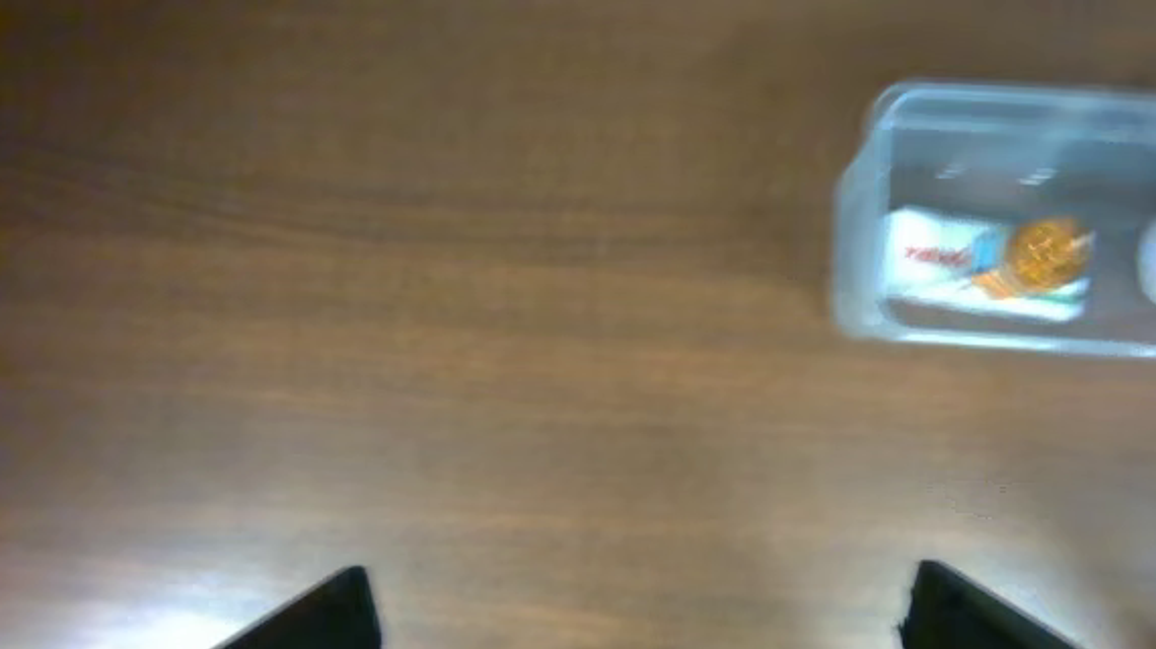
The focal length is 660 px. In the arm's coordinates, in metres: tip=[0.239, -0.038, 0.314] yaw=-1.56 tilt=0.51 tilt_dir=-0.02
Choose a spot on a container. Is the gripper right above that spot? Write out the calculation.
Container: pixel (992, 153)
Where the gripper would land: (636, 447)
Offset right in the picture ≈ 0.212 m
Offset up in the picture ≈ 0.180 m
Picture right, in the arm's axes = (cos(yaw), sin(yaw)) = (cos(-1.56), sin(-1.56)) = (0.011, -1.000)
Picture up, in the arm's axes = (-sin(yaw), cos(yaw)) = (1.000, 0.011)
Move = offset right · picture right + offset up · picture up = 0.212 · (0.011, -1.000) + 0.180 · (1.000, 0.011) = (0.182, -0.210) m
Target = tip + move = (0.239, -0.038) + (0.182, -0.210) = (0.421, -0.248) m
Length of the move = √(0.182² + (-0.210)²) = 0.278 m
Lined up (within 0.02 m)? 0.278 ≥ 0.02, so no
